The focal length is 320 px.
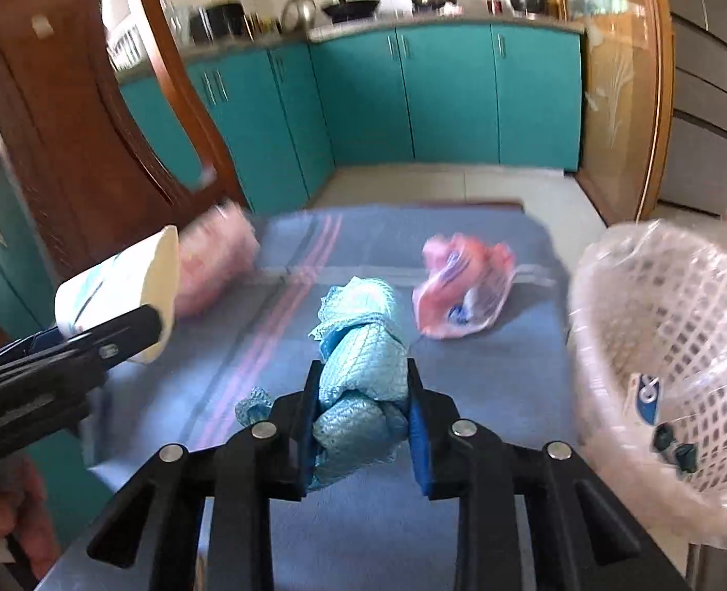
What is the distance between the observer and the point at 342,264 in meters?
0.319

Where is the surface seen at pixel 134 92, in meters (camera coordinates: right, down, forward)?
(-0.520, -0.454, 0.463)

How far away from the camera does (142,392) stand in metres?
0.240

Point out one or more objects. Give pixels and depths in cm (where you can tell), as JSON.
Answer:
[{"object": "small white-and-blue wrapper", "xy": [644, 393]}, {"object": "pink plastic bag", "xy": [460, 292], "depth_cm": 21.2}, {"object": "white lattice trash basket", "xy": [680, 357]}, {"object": "pink tissue pack", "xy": [215, 263], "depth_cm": 26.6}, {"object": "crumpled light-blue rag", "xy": [359, 367], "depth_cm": 9.8}]

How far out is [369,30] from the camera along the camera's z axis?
103.4 cm

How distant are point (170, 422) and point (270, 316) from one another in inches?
5.36

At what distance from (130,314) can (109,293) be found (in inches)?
1.42

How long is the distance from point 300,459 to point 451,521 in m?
0.119

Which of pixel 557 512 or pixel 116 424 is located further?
pixel 116 424

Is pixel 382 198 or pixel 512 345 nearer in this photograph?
pixel 512 345

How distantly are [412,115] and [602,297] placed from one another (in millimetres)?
1391

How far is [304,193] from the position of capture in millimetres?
1312

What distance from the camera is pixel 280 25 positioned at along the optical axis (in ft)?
3.990

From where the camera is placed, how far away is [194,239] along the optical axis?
10.95 inches

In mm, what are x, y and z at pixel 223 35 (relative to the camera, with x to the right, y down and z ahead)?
(-596, -1093, 905)

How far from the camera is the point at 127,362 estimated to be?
274mm

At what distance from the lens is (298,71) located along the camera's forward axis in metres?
1.107

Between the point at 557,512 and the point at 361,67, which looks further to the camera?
the point at 361,67
